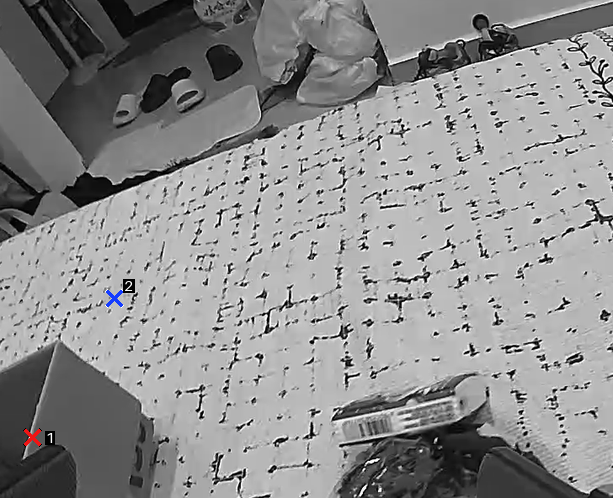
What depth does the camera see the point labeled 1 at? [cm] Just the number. 29.8
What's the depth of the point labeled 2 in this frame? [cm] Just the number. 58.3
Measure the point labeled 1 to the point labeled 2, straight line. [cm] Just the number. 29.3
